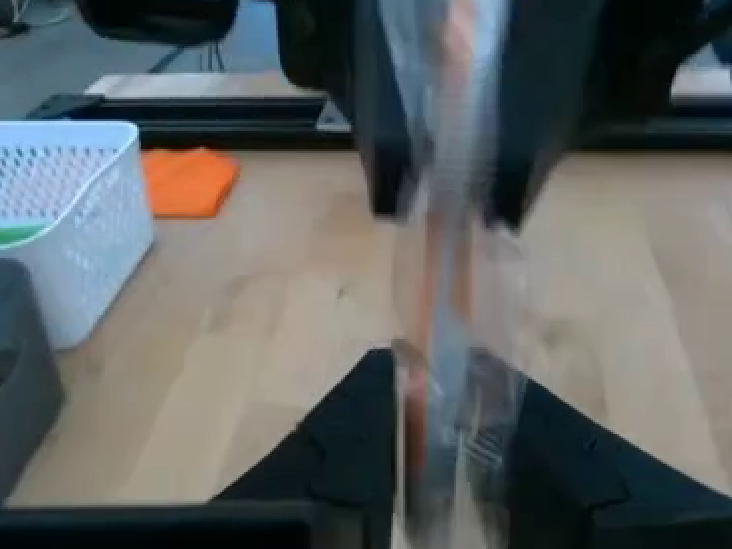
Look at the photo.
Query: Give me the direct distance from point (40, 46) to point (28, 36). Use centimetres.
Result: about 23.3 centimetres
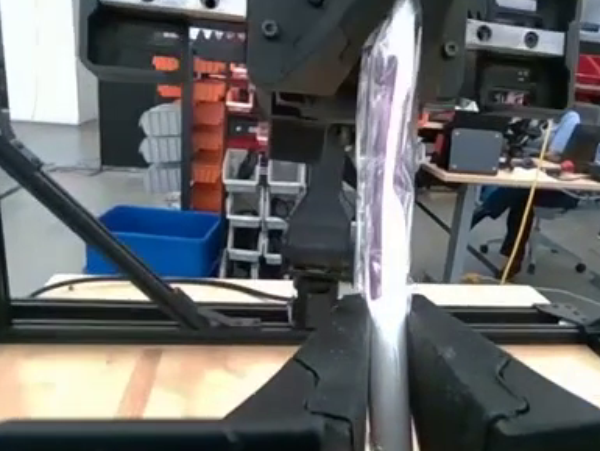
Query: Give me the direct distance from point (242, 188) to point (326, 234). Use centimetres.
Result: about 170.5 centimetres
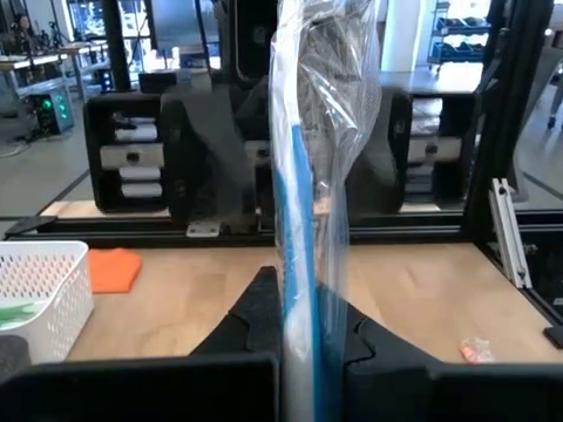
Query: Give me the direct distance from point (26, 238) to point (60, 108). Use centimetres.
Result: about 439.1 centimetres
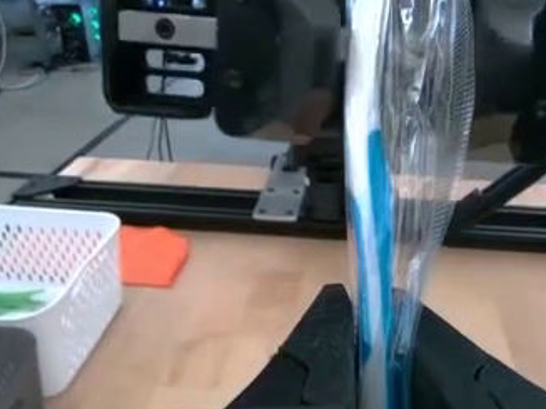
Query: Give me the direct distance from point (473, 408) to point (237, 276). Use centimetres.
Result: about 49.8 centimetres
